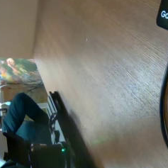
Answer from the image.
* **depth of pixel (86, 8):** 17 in.
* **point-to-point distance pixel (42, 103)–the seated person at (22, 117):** 25 in.
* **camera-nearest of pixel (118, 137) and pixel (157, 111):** Pixel (157, 111).
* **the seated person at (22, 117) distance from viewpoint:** 69 in.
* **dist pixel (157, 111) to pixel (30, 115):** 63 in.
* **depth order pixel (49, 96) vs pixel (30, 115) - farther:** Pixel (30, 115).
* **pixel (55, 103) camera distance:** 23 in.
